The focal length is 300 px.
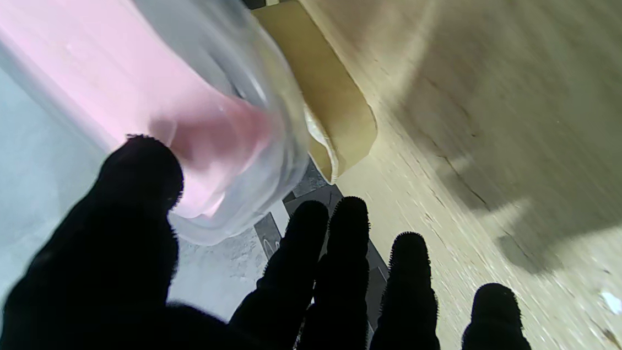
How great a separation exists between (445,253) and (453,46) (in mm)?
160

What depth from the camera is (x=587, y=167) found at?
94mm

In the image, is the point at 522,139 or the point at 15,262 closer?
the point at 522,139

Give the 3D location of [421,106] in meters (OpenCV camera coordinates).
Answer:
(0.056, -0.035, 0.154)

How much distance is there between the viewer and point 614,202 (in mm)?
91

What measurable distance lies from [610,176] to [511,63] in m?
0.044

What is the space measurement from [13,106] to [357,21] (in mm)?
787

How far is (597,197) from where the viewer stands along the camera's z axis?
9.5 centimetres

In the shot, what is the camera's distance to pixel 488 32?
0.100 m

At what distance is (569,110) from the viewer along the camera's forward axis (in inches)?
3.51

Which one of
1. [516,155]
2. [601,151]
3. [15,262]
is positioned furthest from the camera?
[15,262]

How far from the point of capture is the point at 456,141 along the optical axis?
14.3 cm

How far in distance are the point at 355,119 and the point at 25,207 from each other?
640 millimetres

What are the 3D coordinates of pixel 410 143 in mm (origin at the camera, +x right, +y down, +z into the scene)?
(60, -19, 185)

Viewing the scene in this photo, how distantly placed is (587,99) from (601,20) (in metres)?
0.021

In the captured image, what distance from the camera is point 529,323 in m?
0.166

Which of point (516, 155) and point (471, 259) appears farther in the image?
point (471, 259)

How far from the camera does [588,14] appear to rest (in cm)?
7.2

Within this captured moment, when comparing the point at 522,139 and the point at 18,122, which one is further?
the point at 18,122

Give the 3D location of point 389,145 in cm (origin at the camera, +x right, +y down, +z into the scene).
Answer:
(5.6, -2.1, 21.5)

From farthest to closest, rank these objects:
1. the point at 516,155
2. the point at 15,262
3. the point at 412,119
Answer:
the point at 15,262, the point at 412,119, the point at 516,155

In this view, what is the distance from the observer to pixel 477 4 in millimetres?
98

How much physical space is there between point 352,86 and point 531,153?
126 millimetres
